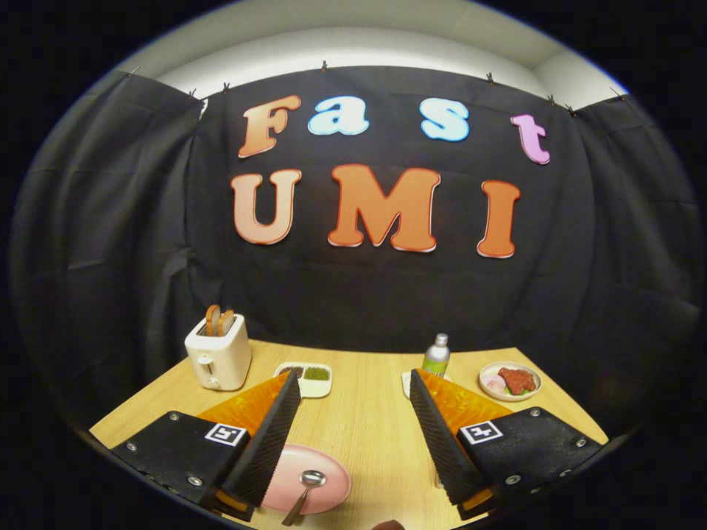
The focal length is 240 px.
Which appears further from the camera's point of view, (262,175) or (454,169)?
(262,175)

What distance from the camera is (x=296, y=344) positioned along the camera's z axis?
874 mm

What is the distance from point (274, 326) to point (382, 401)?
0.561 metres

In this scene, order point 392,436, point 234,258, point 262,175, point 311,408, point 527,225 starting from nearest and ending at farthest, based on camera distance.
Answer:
point 392,436
point 311,408
point 527,225
point 262,175
point 234,258

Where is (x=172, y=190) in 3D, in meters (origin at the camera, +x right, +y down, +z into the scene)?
(-0.744, -0.364, 0.743)

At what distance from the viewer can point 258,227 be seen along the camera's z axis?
0.816 meters

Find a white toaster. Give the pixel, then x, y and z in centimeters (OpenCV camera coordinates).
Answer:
(219,356), at (-29.4, 22.5, 43.1)

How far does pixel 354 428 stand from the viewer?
1.255 feet

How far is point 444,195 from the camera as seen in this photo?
708 millimetres

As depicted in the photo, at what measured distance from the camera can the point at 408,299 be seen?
2.544 ft

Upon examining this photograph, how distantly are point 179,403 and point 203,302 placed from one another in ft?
1.973

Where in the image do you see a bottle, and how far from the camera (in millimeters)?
[435,356], 469 millimeters

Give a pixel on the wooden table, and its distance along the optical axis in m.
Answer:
(365,419), 0.409 m

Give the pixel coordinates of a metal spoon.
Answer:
(310,481)

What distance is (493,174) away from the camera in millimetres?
671

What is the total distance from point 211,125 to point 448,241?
1134 millimetres

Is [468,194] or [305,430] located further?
[468,194]

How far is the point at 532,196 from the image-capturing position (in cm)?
65.7

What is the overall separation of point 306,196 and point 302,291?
1.235 feet

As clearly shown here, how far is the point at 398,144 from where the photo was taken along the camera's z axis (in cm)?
70.2

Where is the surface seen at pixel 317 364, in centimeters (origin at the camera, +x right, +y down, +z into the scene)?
(-10.1, 32.1, 62.1)
